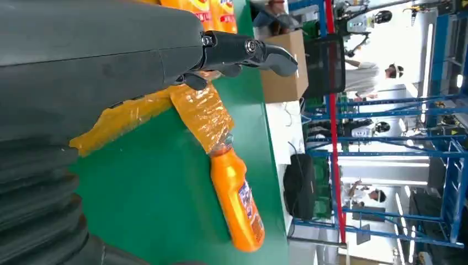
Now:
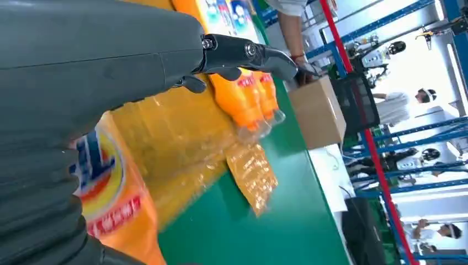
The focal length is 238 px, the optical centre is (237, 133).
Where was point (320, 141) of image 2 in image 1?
[279, 96]
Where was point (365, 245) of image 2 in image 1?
[300, 195]
